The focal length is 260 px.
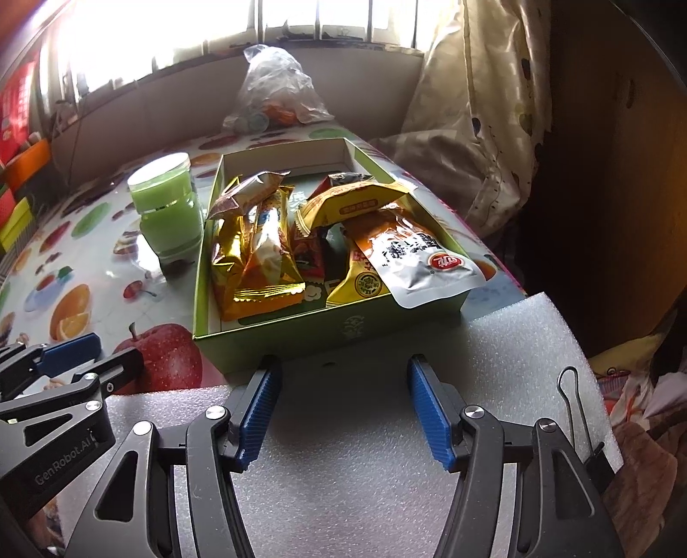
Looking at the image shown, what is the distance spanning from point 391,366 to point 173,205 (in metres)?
0.19

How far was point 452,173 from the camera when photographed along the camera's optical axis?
52.3 centimetres

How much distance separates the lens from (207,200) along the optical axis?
25.4 centimetres

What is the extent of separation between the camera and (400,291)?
0.12 meters

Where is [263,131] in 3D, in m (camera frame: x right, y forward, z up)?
(-0.164, 0.463, 0.336)

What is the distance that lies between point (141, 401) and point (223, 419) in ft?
0.27

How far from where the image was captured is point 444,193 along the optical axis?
541mm

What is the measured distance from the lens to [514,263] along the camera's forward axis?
2.015ft

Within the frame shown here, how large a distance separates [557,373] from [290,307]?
0.551 feet

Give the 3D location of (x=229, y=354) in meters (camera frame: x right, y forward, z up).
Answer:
(-0.053, 0.115, -0.030)

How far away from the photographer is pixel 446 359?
12.8 cm

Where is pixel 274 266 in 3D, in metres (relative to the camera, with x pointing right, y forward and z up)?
(-0.036, 0.136, 0.013)

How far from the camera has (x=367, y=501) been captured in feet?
0.28

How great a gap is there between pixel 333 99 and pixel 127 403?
2.399 ft

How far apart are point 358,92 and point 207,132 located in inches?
15.89

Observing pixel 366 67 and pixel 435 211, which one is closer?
pixel 435 211

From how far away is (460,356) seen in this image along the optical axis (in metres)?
0.13

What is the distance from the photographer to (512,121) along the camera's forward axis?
1.315 feet

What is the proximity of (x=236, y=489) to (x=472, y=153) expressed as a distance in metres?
0.67

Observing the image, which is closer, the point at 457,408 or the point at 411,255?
the point at 457,408

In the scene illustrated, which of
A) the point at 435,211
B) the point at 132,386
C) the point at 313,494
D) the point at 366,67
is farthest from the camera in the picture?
the point at 366,67

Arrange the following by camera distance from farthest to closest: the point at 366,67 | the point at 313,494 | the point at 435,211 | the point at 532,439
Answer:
1. the point at 366,67
2. the point at 435,211
3. the point at 313,494
4. the point at 532,439
